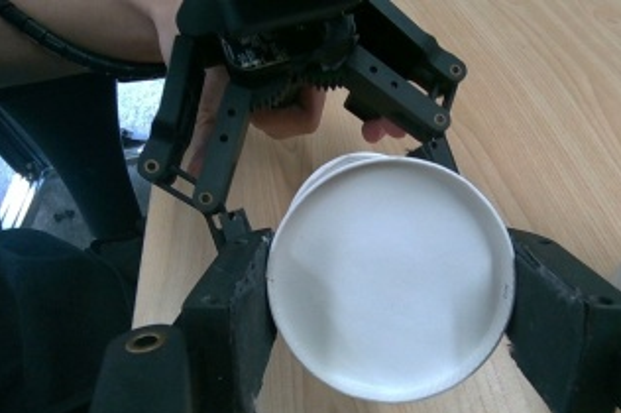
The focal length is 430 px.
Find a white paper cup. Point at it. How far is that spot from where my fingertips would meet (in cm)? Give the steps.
Where the fingertips would meet: pixel (382, 260), depth ≈ 11.2 cm
White paper cup: pixel (392, 270), depth ≈ 9.1 cm
Ahead = object depth - fingertip depth = 9.1 - 11.2 = -2.1 cm
Right of the fingertips ≈ 0.0 cm
Down from the fingertips ≈ 0.1 cm
Distance = √(ahead² + right² + down²) = √((-2.1)² + 0.0² + 0.1²) = 2.1 cm
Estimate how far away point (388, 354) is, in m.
0.092
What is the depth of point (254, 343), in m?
0.081
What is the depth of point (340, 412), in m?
0.193
